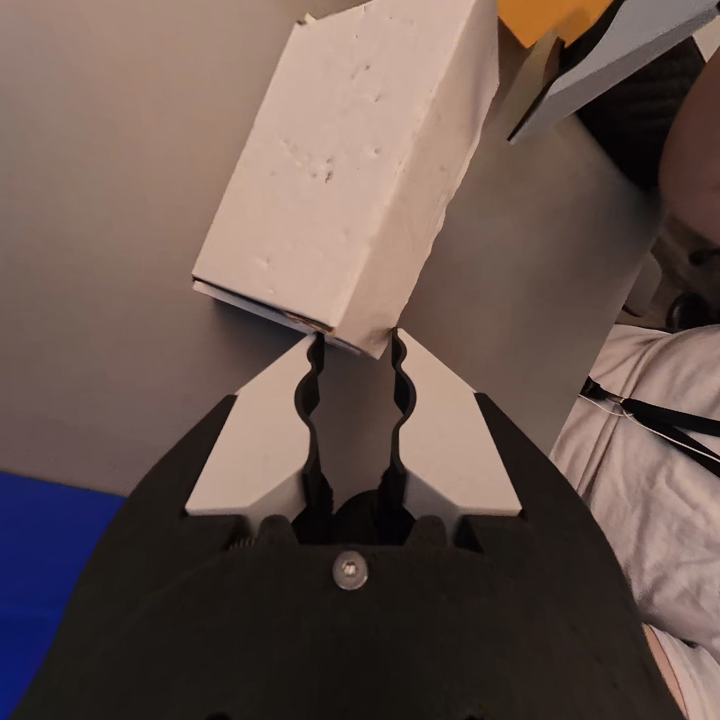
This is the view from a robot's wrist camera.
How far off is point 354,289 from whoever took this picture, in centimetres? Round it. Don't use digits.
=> Twelve centimetres.
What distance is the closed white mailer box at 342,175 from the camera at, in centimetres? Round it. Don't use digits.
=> Twelve centimetres.
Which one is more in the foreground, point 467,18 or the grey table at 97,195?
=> Point 467,18.
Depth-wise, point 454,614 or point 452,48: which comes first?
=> Point 454,614.
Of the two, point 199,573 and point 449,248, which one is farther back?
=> Point 449,248.
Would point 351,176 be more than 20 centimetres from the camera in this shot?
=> No.
